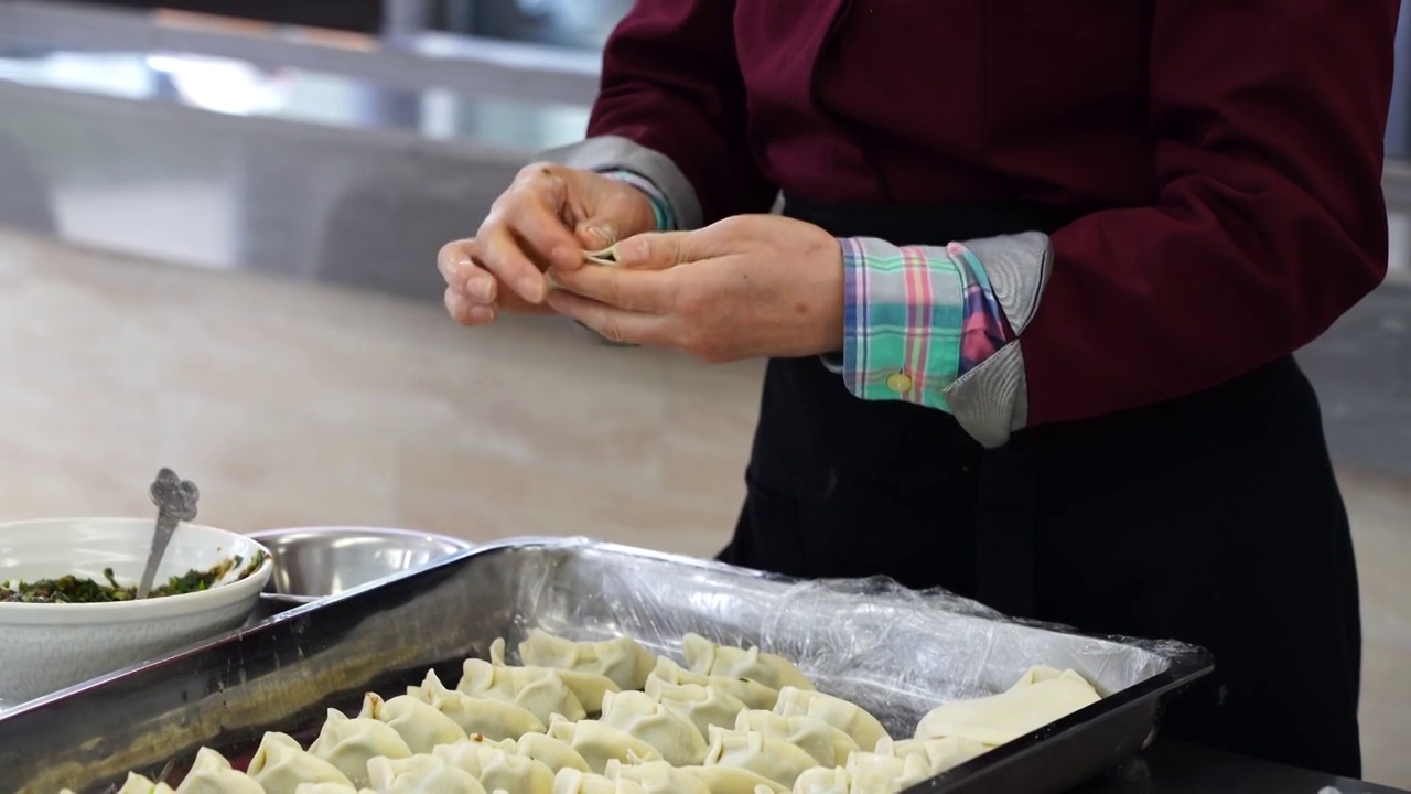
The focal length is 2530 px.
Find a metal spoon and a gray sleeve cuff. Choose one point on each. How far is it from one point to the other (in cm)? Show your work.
Metal spoon: at (167, 521), depth ≈ 173.9 cm
Gray sleeve cuff: at (1002, 371), depth ≈ 160.4 cm
Difference across the image ≈ 56.7 cm
Depth difference = 173.9 - 160.4 = 13.5 cm
Straight-line distance = √(difference across the image² + depth difference²) = √(56.7² + 13.5²) = 58.3 cm
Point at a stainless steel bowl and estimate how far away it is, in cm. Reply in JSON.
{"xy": [346, 558], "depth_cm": 190.5}
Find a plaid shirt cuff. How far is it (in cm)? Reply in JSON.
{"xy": [915, 320], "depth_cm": 161.1}
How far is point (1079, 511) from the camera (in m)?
1.743
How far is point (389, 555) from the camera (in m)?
1.910
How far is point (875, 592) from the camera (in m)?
1.733
